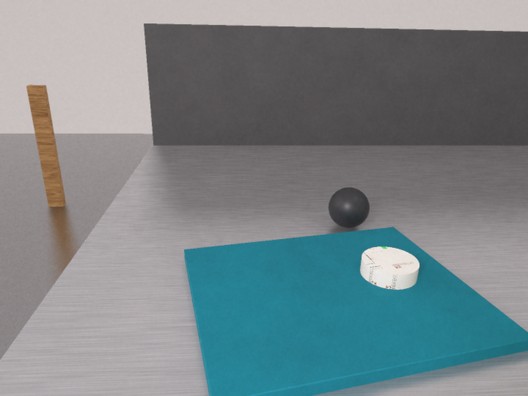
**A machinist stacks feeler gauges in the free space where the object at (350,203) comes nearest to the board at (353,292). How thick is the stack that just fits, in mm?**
10 millimeters

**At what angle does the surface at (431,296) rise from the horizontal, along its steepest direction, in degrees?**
0°

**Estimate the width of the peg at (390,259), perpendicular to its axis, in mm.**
42 millimeters

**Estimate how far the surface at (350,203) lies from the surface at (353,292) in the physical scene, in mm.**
115 millimeters

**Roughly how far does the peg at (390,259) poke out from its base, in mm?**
12 millimeters

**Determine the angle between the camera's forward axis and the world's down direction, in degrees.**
69°

